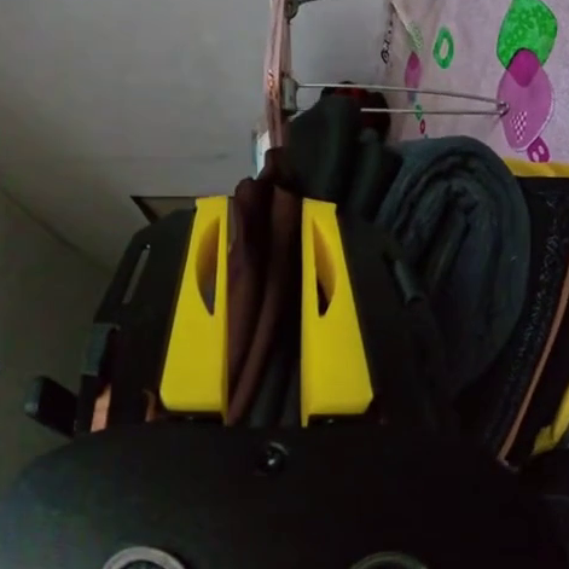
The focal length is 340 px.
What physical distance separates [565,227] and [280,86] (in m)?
0.33

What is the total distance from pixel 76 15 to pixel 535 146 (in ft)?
4.18

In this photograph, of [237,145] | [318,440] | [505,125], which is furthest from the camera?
[237,145]

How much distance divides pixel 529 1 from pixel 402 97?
58.3 centimetres

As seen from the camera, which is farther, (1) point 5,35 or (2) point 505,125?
(1) point 5,35

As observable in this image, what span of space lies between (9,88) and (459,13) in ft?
5.53

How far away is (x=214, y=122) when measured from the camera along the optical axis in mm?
1257

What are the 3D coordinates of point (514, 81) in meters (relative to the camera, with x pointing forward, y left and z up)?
(0.341, -0.320, 0.250)

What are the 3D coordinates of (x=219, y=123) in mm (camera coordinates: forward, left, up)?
(1265, 271, 651)

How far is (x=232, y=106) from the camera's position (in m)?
1.17

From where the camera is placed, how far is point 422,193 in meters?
0.16

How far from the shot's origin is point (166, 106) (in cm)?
116.7

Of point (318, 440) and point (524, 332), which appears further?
point (524, 332)

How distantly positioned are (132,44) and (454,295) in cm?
121.0

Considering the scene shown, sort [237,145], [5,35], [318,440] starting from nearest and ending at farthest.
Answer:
[318,440]
[5,35]
[237,145]

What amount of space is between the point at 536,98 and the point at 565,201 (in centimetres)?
26.7

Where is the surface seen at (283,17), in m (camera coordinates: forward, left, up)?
(0.379, -0.002, 0.372)

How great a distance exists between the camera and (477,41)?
400 mm

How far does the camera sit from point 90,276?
3.16 m

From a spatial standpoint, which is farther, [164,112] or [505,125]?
[164,112]

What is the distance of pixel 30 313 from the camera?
2412mm

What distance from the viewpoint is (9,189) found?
6.090 ft

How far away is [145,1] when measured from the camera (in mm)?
717
